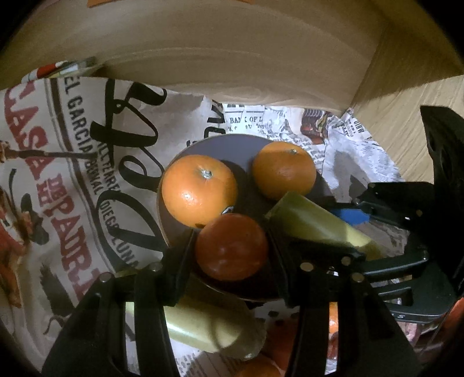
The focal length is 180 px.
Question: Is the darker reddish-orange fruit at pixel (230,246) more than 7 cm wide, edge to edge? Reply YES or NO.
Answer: NO

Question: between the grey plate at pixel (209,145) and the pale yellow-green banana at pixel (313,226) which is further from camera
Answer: grey plate

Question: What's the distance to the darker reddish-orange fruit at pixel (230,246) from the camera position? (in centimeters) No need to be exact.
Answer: 9

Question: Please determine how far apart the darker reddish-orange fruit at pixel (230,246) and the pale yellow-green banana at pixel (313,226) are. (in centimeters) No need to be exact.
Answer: 6

